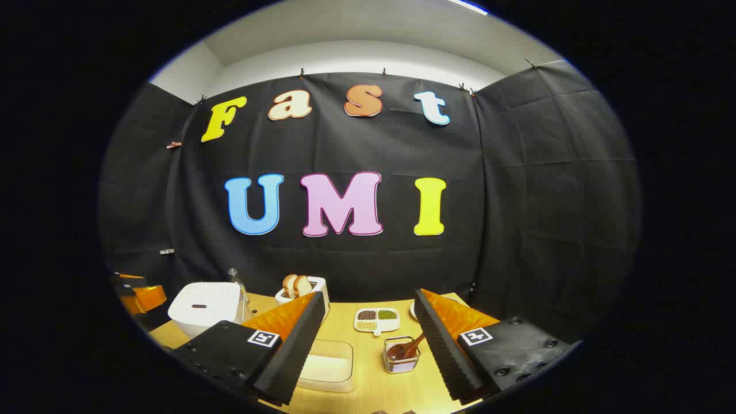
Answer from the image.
[request] Depth to pixel <232, 267>, please. (Unit: centimeters) Roughly is fine. Leave out the unit.
[reply] 69
[request] Could you estimate how far pixel <251, 204> is from the camera? (Unit: centimeters) Roughly is fine. Leave out the unit.
[reply] 72
[request] What distance separates pixel <445, 290> from the camera? (Unit: centimeters) Roughly is fine. Leave out the unit.
[reply] 85
[request] At what distance from the camera does pixel <441, 177> appear? (Unit: centimeters) Roughly is fine. Leave out the unit.
[reply] 86
[request] Please determine whether pixel <356, 140> is closer to the camera than pixel <250, 305>.
[reply] No.
